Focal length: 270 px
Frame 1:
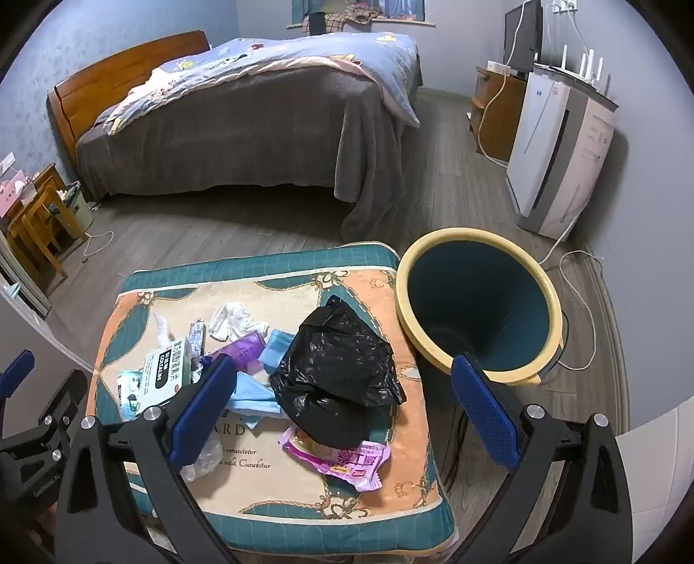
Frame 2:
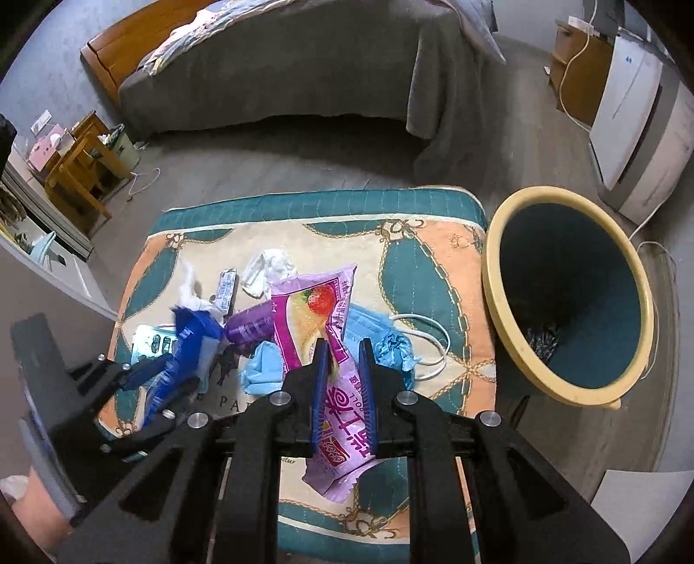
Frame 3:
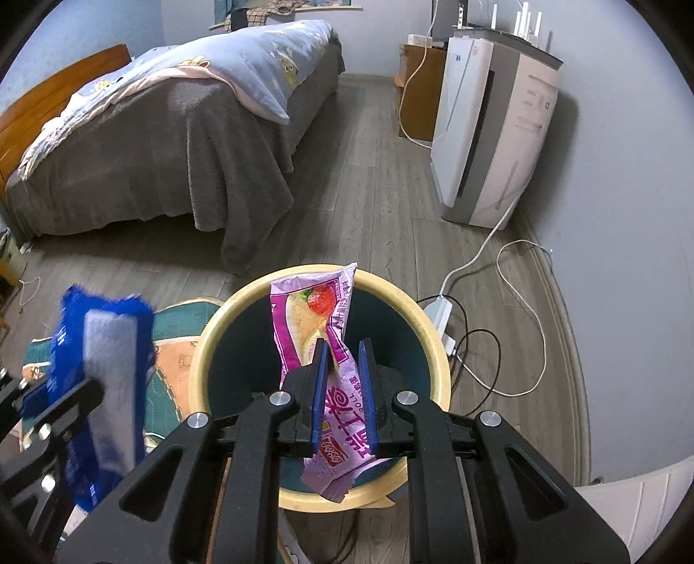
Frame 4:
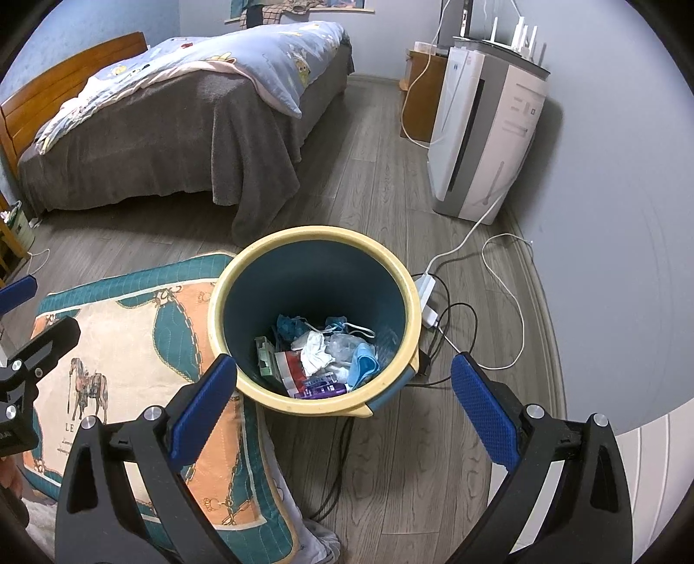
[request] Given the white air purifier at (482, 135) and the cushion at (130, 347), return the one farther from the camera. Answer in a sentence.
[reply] The white air purifier lies farther out.
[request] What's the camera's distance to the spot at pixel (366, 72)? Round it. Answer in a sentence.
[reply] It's roughly 219 centimeters from the lens.
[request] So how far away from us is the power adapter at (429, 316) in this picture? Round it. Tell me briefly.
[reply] Roughly 58 centimeters from the viewpoint.
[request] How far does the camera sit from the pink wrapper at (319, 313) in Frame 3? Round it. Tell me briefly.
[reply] About 14 centimeters.
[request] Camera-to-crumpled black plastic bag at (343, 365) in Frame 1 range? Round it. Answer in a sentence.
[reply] That's 25 centimeters.
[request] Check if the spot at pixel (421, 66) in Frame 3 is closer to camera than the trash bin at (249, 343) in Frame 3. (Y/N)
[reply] N
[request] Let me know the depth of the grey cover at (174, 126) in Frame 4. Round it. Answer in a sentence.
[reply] The camera is 49 centimeters from the grey cover at (174, 126) in Frame 4.
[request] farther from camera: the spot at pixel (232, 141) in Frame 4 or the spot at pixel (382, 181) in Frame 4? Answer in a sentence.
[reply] The spot at pixel (382, 181) in Frame 4 is deeper.
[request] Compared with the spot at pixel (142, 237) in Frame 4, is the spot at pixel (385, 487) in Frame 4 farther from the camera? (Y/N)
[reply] N
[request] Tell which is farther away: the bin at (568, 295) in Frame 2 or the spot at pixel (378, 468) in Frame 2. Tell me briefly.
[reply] Farther: the bin at (568, 295) in Frame 2
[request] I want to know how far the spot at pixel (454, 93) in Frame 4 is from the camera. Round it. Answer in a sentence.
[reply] The camera is 61 centimeters from the spot at pixel (454, 93) in Frame 4.
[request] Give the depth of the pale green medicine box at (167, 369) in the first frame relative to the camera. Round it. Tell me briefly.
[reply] About 24 centimeters from the camera.
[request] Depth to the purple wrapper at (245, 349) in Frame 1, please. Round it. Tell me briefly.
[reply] Approximately 30 centimeters.
